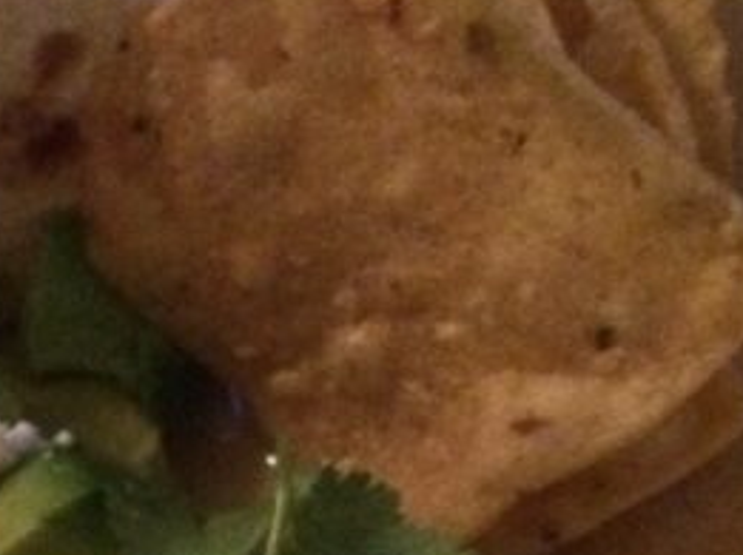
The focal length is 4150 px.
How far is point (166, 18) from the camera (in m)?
0.416
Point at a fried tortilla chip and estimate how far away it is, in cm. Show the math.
Position in the image: (411, 212)
Edge pixels: (143, 18), (678, 402)
Apparent size = sqrt((678 - 143)^2 + (402 - 18)^2) = 659 px
Physical size: about 6.6 cm
Depth = focal length * physical size / apparent size = 4150 * 6.6 / 659 = 41.6 cm
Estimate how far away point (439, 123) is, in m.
0.411
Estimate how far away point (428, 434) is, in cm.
41.7
